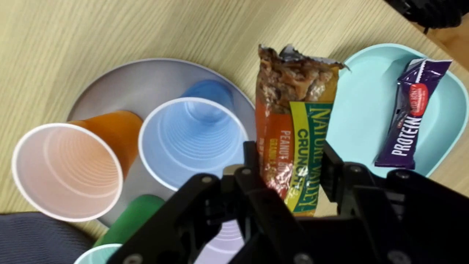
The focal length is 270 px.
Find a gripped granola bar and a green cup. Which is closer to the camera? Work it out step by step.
Gripped granola bar: pixel (293, 124), depth ≈ 13.3 cm
Green cup: pixel (133, 216), depth ≈ 32.9 cm
Depths: 13.3 < 32.9
Closer to the camera: gripped granola bar
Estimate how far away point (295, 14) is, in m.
0.310
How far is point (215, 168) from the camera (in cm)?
26.0
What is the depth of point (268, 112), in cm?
13.6
